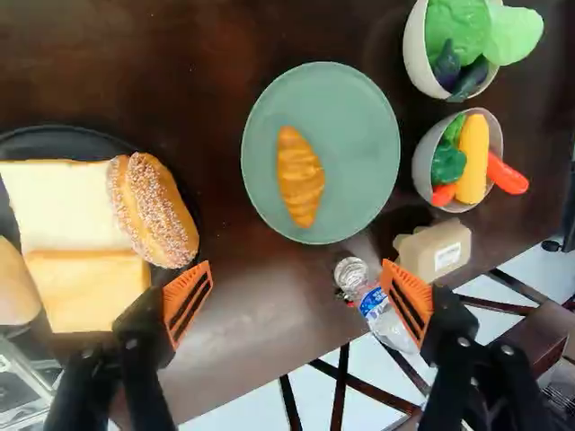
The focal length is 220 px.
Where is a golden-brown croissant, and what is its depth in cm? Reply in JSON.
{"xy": [300, 178], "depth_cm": 27.9}
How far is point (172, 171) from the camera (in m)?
0.27
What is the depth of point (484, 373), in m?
0.10
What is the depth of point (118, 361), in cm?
10.3
